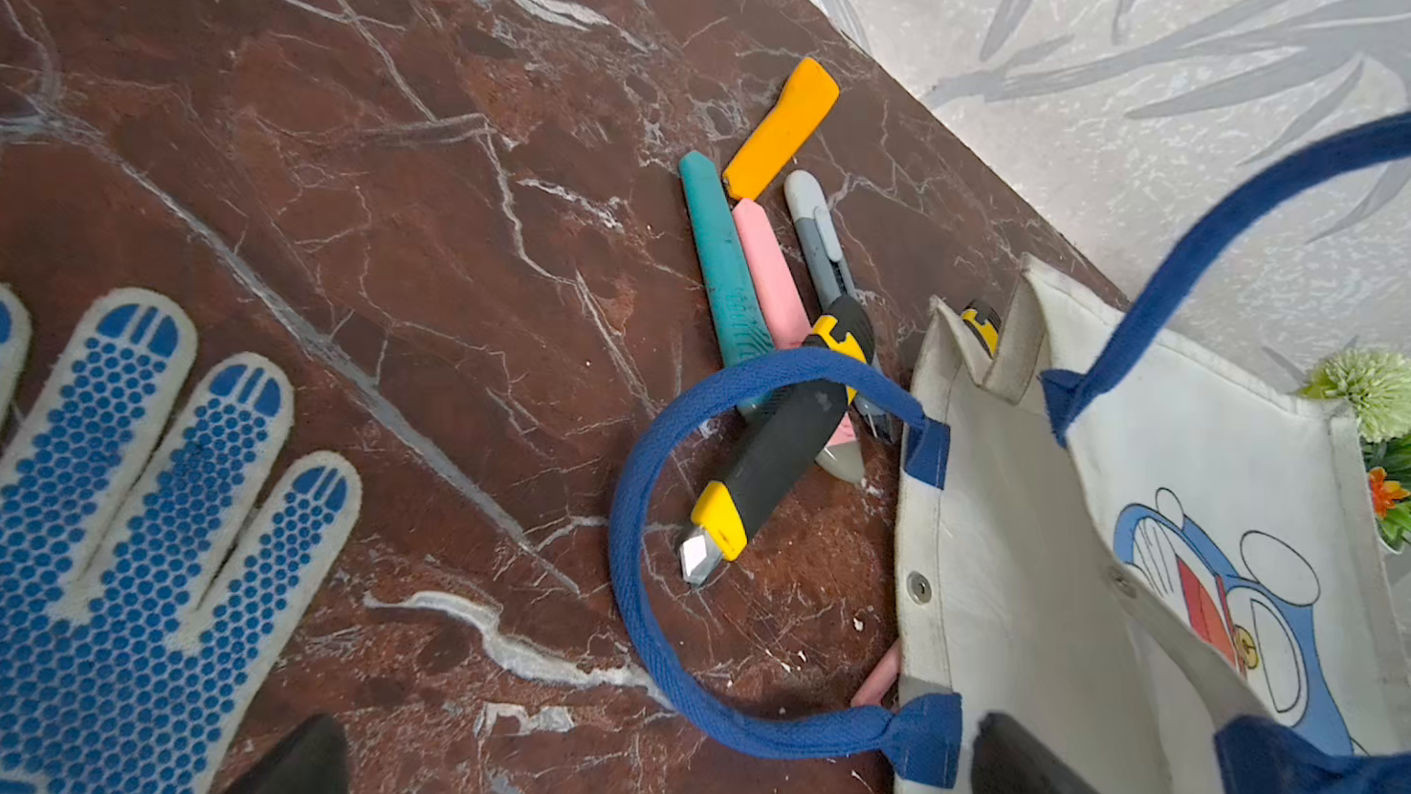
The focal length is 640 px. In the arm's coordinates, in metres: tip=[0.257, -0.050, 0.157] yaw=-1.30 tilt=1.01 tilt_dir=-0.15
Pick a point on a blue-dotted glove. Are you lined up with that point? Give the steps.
Blue-dotted glove: pixel (14, 650)
Where the gripper would land if lowered straight down: (416, 714)
Error right in the picture ≈ -0.102 m
Error up in the picture ≈ 0.016 m
Picture right, in the arm's axes = (cos(yaw), sin(yaw)) = (cos(-1.30), sin(-1.30)) = (0.267, -0.964)
Picture up, in the arm's axes = (-sin(yaw), cos(yaw)) = (0.964, 0.267)
Move = error right × picture right + error up × picture up = -0.102 × (0.267, -0.964) + 0.016 × (0.964, 0.267) = (-0.012, 0.103) m
New position = tip + move = (0.257, -0.050) + (-0.012, 0.103) = (0.245, 0.053) m
Length of the move = √((-0.012)² + 0.103²) = 0.104 m
Lined up (within 0.02 m)? 0.104 ≥ 0.02, so no
